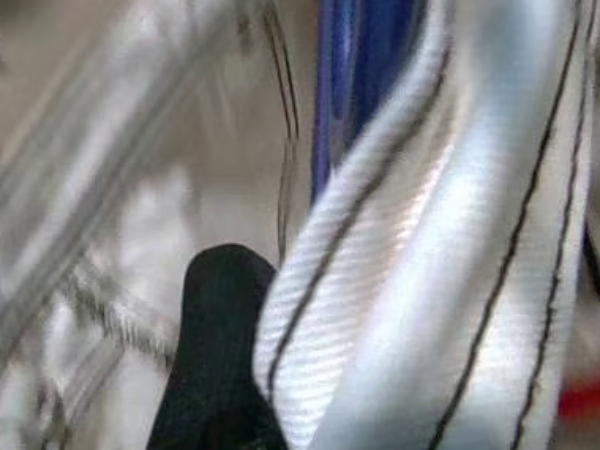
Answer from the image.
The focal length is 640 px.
sensor-to-point <198, 352> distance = 6.8 cm
point <300, 283> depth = 6.2 cm
depth of point <302, 409> = 6.2 cm
camera depth of point <343, 333> = 6.2 cm
point <273, 291> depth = 6.4 cm
point <442, 125> observed depth = 6.4 cm
real distance point <302, 409> to point <273, 291> = 1.2 cm
point <299, 319> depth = 6.2 cm
